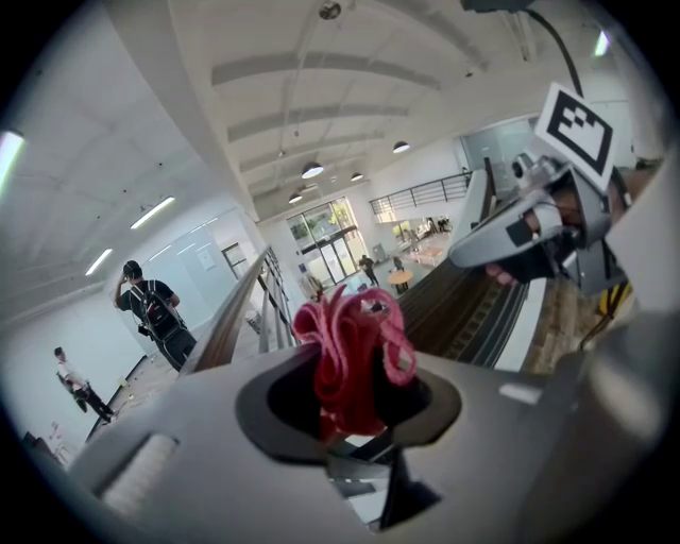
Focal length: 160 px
Of the spot at pixel (462, 169) and the spot at pixel (308, 287), the camera is closer to the spot at pixel (462, 169).
Looking through the camera, the spot at pixel (265, 183) is about 5.42m away.
Between the spot at pixel (249, 155) and the spot at pixel (380, 185), the one that lies farther from the camera is the spot at pixel (380, 185).
